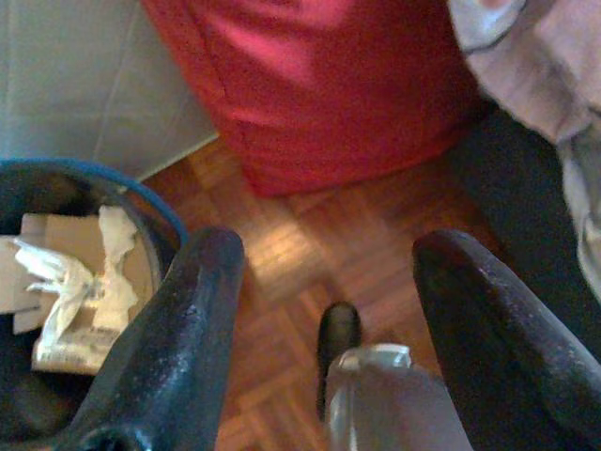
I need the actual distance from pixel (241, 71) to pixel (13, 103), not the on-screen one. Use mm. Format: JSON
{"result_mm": 265}

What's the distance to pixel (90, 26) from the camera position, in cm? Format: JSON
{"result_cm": 36.7}

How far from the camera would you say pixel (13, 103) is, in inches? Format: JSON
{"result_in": 15.8}

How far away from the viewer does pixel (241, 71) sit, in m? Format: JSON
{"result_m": 0.332}

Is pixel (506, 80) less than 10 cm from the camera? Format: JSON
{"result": false}

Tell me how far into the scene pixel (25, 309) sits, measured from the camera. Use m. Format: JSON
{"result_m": 0.472}

